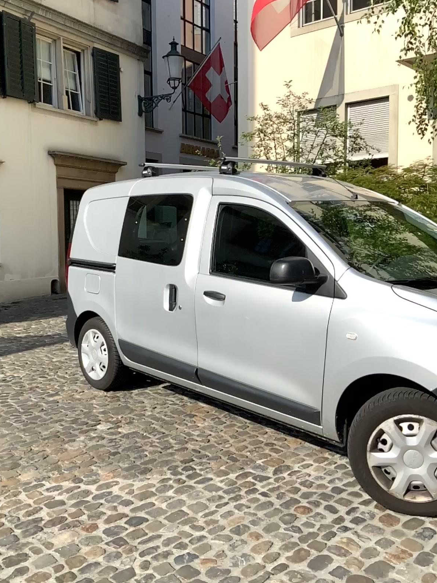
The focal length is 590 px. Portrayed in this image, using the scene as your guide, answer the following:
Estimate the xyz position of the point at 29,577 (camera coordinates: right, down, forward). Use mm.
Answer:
(-762, 1149, 2412)

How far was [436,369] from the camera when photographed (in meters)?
2.62

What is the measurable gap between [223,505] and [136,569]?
61cm

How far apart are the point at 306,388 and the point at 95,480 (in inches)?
49.0

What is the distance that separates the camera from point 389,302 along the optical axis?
287cm

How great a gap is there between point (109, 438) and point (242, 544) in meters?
1.45

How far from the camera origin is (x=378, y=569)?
2.41 m

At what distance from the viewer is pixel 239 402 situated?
4.09 m

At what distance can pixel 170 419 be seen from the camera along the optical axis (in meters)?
4.14

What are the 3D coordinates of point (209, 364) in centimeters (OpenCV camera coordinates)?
(-6, 46, 379)

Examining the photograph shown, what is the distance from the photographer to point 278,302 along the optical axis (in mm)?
3316

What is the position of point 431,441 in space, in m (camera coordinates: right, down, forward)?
(0.99, 0.70, 2.76)

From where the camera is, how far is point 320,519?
2.79 metres

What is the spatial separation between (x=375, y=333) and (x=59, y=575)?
1739 millimetres

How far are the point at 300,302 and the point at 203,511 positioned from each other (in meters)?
1.17

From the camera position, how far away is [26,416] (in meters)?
4.23

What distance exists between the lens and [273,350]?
133 inches
